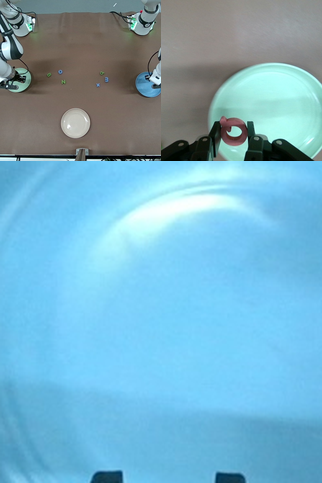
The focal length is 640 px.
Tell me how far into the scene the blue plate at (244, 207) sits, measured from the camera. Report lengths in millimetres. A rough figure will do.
199 mm
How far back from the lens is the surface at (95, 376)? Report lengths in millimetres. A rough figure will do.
225 mm
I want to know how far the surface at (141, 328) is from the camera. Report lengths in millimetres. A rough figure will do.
217 mm
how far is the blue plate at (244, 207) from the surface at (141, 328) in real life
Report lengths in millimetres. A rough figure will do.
54 mm
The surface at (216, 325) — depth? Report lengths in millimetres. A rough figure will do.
211 mm
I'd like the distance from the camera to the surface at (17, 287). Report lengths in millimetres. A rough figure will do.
220 mm
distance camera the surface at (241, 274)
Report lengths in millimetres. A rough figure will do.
205 mm
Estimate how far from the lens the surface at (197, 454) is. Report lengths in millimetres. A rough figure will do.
223 mm
